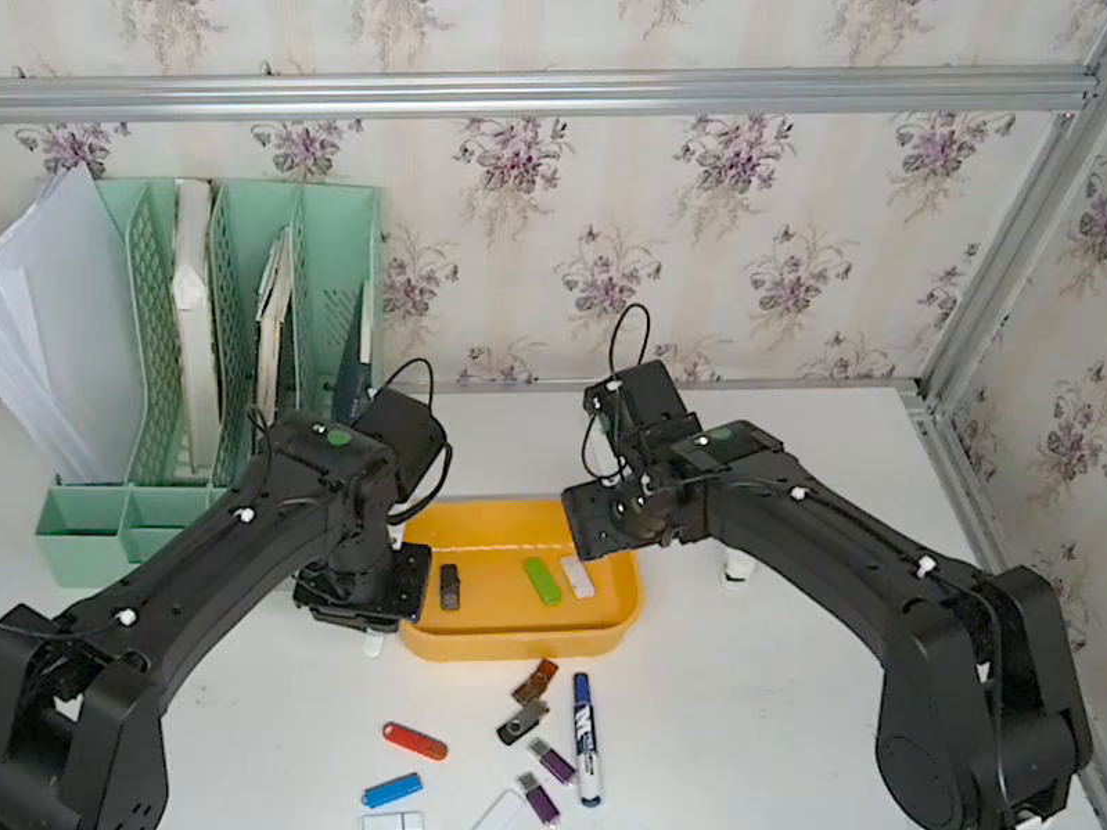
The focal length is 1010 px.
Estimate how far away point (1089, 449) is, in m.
1.03
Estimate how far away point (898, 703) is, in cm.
53.8
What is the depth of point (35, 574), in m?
1.04
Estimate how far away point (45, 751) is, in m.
0.52
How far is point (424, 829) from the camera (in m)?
0.89
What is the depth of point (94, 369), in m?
1.00
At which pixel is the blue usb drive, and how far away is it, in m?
(406, 787), 0.912 m
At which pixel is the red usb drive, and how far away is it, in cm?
(409, 737), 94.5 cm
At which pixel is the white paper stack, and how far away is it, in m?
(51, 308), 0.960 m
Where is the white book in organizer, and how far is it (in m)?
(193, 291), 0.945 m
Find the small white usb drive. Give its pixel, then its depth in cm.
(373, 825), 88.2 cm
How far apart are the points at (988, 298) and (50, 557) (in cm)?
106.6
